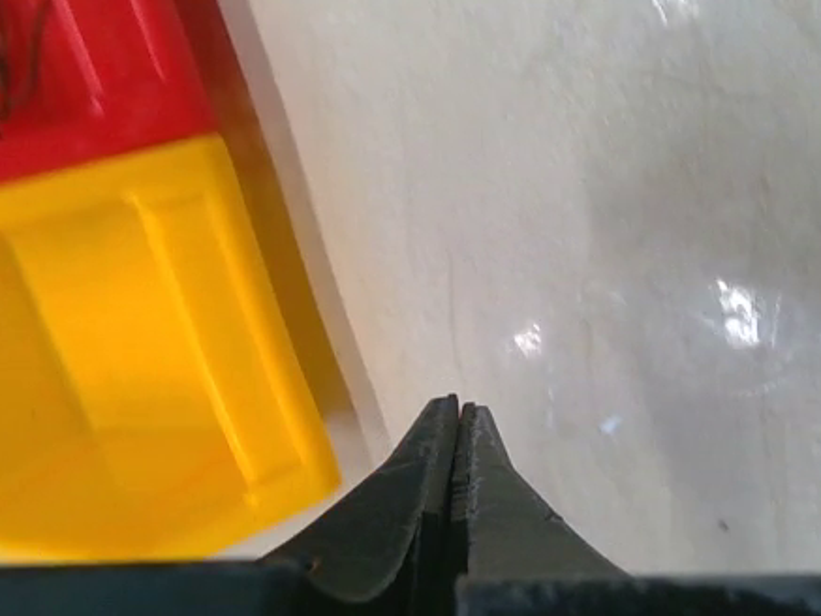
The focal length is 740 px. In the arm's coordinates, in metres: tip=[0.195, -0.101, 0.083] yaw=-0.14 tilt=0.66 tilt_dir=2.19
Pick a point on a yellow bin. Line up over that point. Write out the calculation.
Yellow bin: pixel (98, 393)
Where the gripper would land: (586, 299)
Gap right in the image ≈ -0.219 m
Gap up in the image ≈ -0.084 m
Image right, in the arm's axes = (cos(yaw), sin(yaw)) = (cos(-0.14), sin(-0.14)) = (0.990, -0.140)
Image up, in the arm's axes = (-sin(yaw), cos(yaw)) = (0.140, 0.990)
Move = gap right * image right + gap up * image up = -0.219 * (0.990, -0.140) + (-0.084) * (0.140, 0.990) = (-0.229, -0.052) m
New position = tip + move = (0.195, -0.101) + (-0.229, -0.052) = (-0.034, -0.153) m
Distance to move = sqrt((-0.229)^2 + (-0.052)^2) = 0.235 m
Lined up before moving (within 0.02 m)? 0.235 >= 0.02, so no
